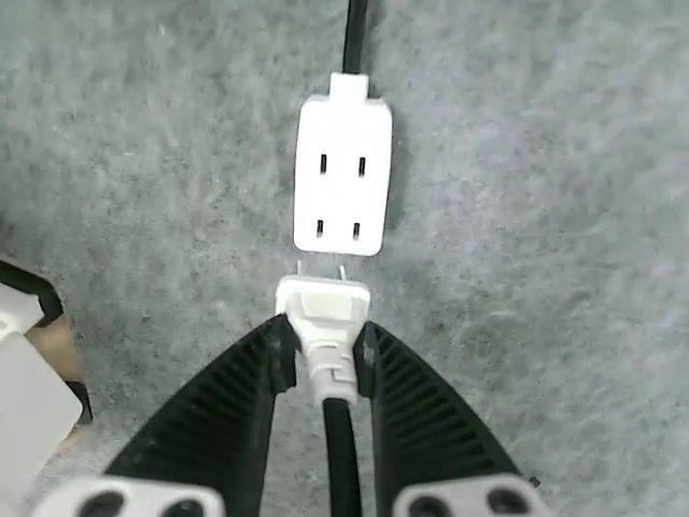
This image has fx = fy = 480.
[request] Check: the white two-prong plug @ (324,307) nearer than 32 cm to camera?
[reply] yes
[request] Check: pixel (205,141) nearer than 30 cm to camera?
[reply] yes
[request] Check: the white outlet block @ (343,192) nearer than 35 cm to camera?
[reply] yes
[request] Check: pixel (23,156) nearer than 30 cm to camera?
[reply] yes
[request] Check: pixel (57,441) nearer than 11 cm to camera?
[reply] no
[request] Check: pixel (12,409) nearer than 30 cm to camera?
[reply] yes
